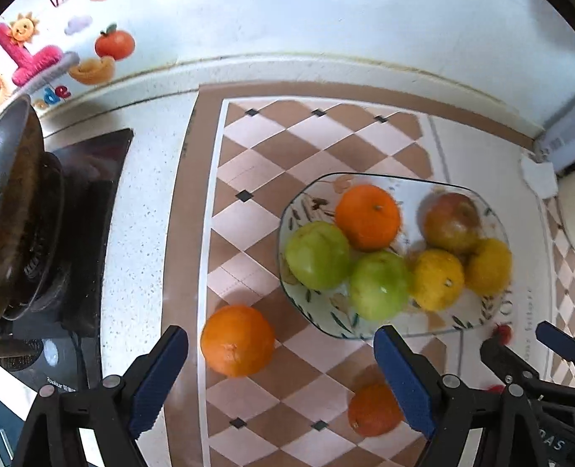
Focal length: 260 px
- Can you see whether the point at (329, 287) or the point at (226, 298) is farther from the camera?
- the point at (226, 298)
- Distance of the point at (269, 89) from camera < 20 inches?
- yes
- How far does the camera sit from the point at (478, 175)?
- 11.2 inches
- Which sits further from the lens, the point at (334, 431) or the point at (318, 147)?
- the point at (318, 147)
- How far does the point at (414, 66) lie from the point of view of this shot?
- 10.8 inches
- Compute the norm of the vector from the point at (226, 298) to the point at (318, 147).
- 7.7 inches
